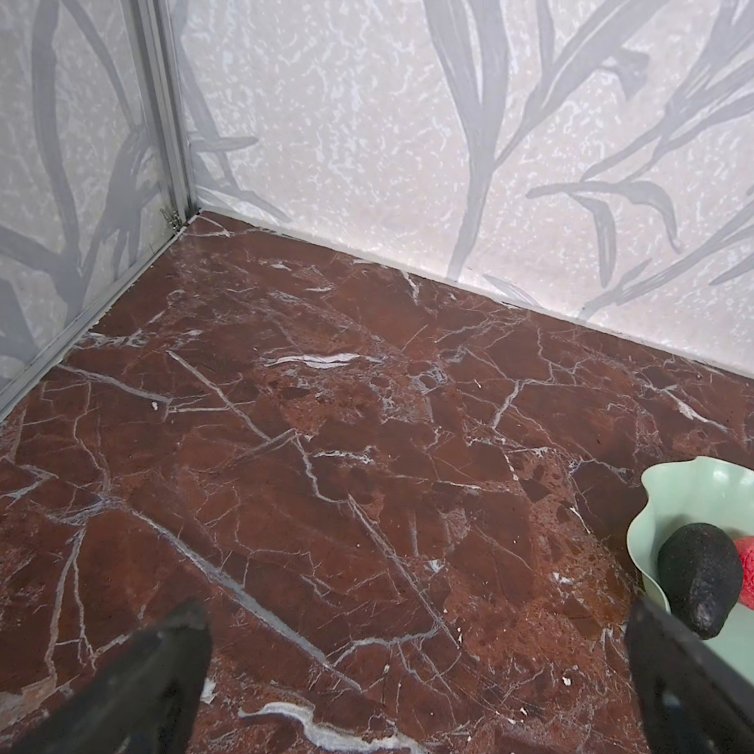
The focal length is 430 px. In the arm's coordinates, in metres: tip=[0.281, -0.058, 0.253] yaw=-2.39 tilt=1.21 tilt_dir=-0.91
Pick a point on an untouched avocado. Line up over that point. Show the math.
Untouched avocado: at (700, 568)
Spot straight below the gripper: (317, 738)
Gap right in the picture ≈ 0.288 m
Gap up in the picture ≈ 0.100 m
Picture right, in the arm's axes = (cos(yaw), sin(yaw)) = (cos(-2.39), sin(-2.39)) = (-0.731, -0.683)
Picture up, in the arm's axes = (-sin(yaw), cos(yaw)) = (0.683, -0.731)
Move = gap right × picture right + gap up × picture up = 0.288 × (-0.731, -0.683) + 0.100 × (0.683, -0.731) = (-0.142, -0.270) m
New position = tip + move = (0.281, -0.058) + (-0.142, -0.270) = (0.139, -0.328) m
Distance to move = √((-0.142)² + (-0.270)²) = 0.305 m
Lined up already (within 0.02 m)? 0.305 ≥ 0.02, so no
